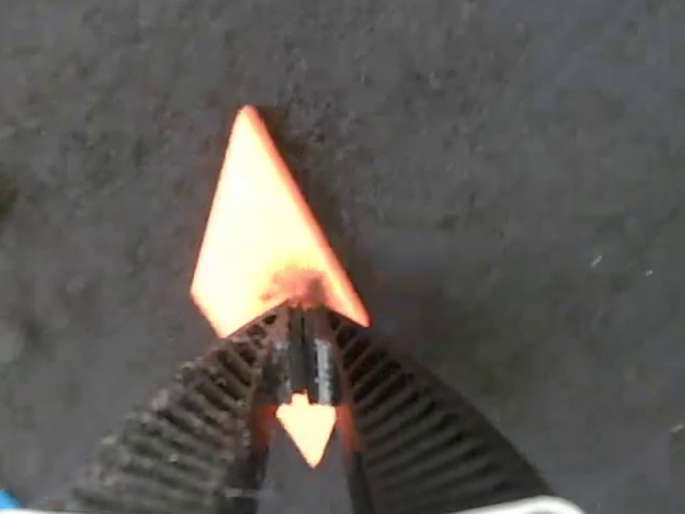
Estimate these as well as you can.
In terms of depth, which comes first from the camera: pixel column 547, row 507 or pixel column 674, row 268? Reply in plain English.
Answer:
When pixel column 547, row 507 and pixel column 674, row 268 are compared by distance to the camera, the closer is pixel column 547, row 507.
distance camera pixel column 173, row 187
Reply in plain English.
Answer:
From the viewpoint of this photo, pixel column 173, row 187 is 12.1 cm away.
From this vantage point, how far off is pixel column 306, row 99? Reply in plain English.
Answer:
Pixel column 306, row 99 is at a depth of 11.4 cm.
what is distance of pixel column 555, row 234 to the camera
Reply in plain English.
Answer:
The camera sees pixel column 555, row 234 at a depth of 12.8 cm.
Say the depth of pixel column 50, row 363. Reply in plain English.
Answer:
The camera sees pixel column 50, row 363 at a depth of 13.6 cm.
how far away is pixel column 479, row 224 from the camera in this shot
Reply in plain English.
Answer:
The scene depth at pixel column 479, row 224 is 12.6 cm.
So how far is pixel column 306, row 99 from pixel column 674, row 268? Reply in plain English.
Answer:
Going straight from pixel column 306, row 99 to pixel column 674, row 268 covers 8.3 cm.
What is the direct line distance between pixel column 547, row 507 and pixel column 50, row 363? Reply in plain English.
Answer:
The estimated distance from pixel column 50, row 363 to pixel column 547, row 507 is 10.3 cm.
